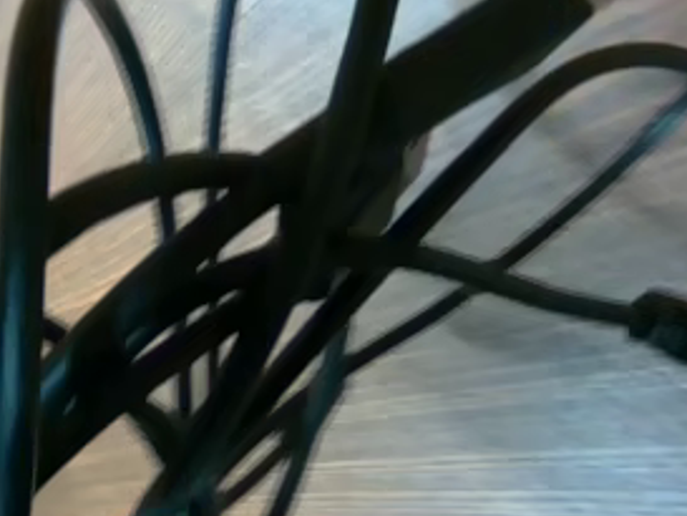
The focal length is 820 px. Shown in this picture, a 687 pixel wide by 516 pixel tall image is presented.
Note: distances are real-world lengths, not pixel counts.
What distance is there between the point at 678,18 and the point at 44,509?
1.940 ft

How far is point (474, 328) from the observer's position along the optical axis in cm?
21.8

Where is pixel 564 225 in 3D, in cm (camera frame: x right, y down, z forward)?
(4.7, -0.7, 18.6)

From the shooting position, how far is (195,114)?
0.256 m

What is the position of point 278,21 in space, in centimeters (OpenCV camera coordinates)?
(-1.8, -6.2, 21.6)

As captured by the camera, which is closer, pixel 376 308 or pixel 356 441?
pixel 376 308

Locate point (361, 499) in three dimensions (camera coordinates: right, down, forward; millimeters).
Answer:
(5, 86, 291)

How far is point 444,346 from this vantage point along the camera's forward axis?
0.228 metres

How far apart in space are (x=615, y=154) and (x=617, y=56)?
0.069 feet

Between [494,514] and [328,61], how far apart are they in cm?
13.9

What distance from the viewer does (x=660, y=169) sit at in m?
0.167

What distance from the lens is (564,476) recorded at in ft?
0.722

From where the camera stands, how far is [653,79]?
0.161 m

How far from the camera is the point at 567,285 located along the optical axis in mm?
194

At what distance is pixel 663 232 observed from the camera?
0.567ft

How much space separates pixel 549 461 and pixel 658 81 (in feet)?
0.344

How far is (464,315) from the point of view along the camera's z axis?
8.60 inches

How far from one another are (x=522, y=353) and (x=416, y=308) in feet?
0.104

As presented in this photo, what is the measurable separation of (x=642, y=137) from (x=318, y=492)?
0.192 meters
